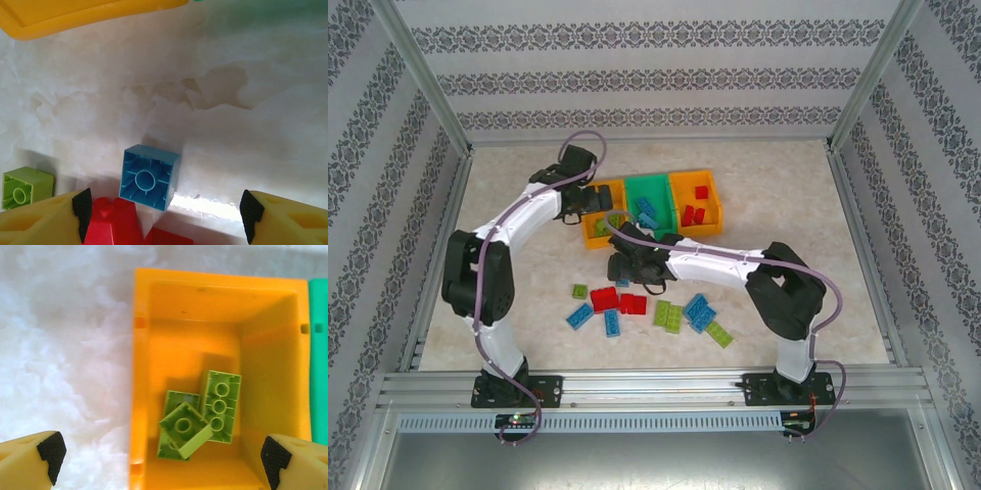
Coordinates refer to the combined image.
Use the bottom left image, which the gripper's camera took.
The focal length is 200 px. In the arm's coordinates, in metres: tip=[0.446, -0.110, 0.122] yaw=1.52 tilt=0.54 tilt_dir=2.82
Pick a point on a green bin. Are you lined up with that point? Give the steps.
Green bin: pixel (319, 362)
Going straight down, the gripper lands at: (144, 410)
Gap right in the picture ≈ 0.114 m
Gap up in the picture ≈ 0.042 m
Picture right, in the arm's axes = (cos(yaw), sin(yaw)) = (cos(1.52), sin(1.52)) = (0.051, 0.999)
Picture up, in the arm's axes = (-sin(yaw), cos(yaw)) = (-0.999, 0.051)
Move = gap right · picture right + gap up · picture up = 0.114 · (0.051, 0.999) + 0.042 · (-0.999, 0.051) = (-0.036, 0.116) m
Goal = tip + move = (0.446, -0.110) + (-0.036, 0.116) = (0.410, 0.006) m
Distance to move = √((-0.036)² + 0.116²) = 0.121 m
Lined up (within 0.02 m)? 0.121 ≥ 0.02, so no
